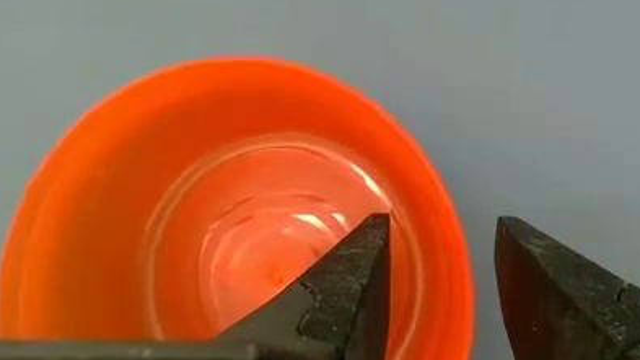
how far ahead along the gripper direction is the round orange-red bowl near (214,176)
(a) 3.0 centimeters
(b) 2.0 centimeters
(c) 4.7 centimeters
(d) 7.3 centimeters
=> (c) 4.7 centimeters
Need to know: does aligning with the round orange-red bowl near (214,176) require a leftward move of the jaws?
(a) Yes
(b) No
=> (a) Yes
